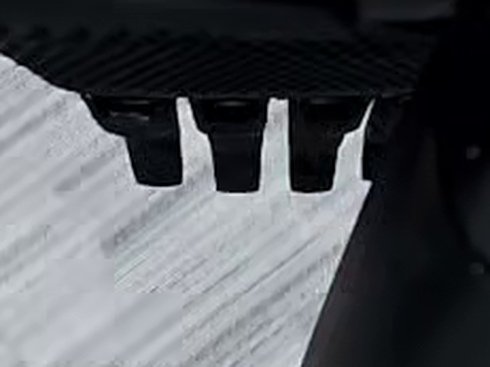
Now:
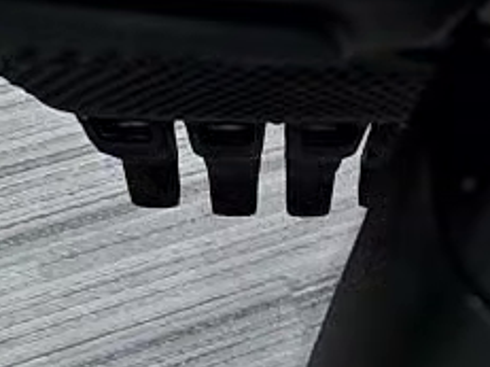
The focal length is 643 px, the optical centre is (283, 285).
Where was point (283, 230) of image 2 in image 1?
hidden
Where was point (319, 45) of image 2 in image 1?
on the gripper
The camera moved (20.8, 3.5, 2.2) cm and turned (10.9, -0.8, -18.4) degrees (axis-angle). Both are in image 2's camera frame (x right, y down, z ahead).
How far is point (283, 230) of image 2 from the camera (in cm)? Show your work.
Match in image 1: hidden, so can't triangulate
Estimated depth: about 65.4 cm
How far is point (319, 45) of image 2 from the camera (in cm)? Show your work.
Match in image 1: it moves with the camera, so can't triangulate
Estimated depth: about 6.0 cm
